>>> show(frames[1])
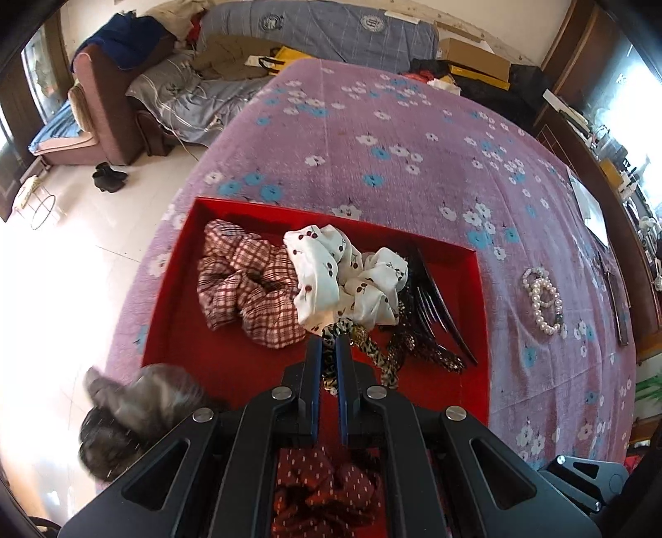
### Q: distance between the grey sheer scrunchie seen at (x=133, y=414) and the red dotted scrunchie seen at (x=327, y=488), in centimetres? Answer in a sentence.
From the grey sheer scrunchie seen at (x=133, y=414) to the red dotted scrunchie seen at (x=327, y=488) it is 11.3 centimetres.

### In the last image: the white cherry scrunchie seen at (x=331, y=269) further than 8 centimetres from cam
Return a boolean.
true

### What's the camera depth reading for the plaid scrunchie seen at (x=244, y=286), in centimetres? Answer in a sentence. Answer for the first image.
From where the picture was taken, the plaid scrunchie seen at (x=244, y=286) is about 14.9 centimetres away.

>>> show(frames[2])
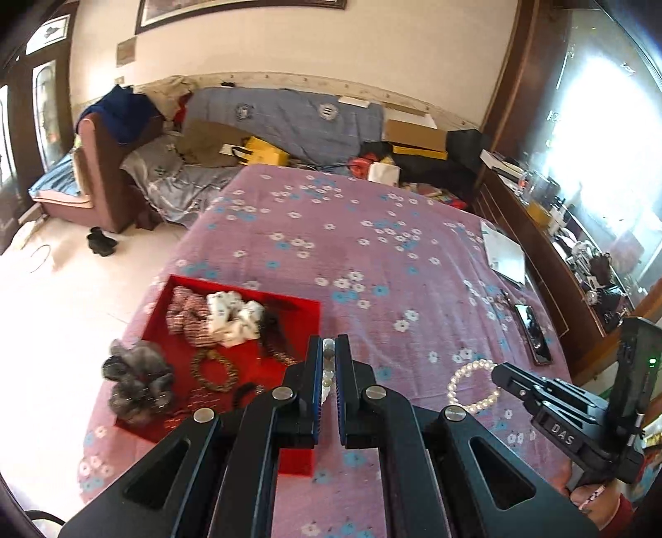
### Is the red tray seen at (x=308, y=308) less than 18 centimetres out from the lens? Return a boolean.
false

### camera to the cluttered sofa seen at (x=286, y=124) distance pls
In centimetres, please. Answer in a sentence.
The cluttered sofa seen at (x=286, y=124) is at a depth of 143.1 centimetres.

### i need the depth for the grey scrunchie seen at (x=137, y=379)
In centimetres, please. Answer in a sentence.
From the viewpoint of this photo, the grey scrunchie seen at (x=137, y=379) is 19.7 centimetres away.

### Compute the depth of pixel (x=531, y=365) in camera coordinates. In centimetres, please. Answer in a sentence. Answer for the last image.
The scene depth at pixel (x=531, y=365) is 38.2 centimetres.

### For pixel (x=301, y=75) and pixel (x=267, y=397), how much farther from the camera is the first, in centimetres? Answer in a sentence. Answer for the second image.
Along the optical axis, pixel (x=301, y=75) is offset behind pixel (x=267, y=397) by 132.8 centimetres.

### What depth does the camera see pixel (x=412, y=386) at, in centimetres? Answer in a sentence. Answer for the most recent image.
The z-distance from the camera to pixel (x=412, y=386) is 33.2 centimetres.

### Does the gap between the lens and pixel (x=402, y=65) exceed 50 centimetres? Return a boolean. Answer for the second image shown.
true

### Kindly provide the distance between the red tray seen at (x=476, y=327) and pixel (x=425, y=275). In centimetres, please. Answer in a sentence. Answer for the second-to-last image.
As the crow flies, the red tray seen at (x=476, y=327) to pixel (x=425, y=275) is 6.8 centimetres.

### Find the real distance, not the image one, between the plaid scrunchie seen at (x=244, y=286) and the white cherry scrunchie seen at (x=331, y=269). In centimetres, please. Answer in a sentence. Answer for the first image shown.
The plaid scrunchie seen at (x=244, y=286) and the white cherry scrunchie seen at (x=331, y=269) sit about 5.4 centimetres from each other.

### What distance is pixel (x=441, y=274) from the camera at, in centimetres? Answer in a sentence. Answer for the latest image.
The depth of pixel (x=441, y=274) is 51.1 centimetres.

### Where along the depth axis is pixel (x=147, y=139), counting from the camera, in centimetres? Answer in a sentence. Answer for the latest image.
The depth of pixel (x=147, y=139) is 126.1 centimetres.

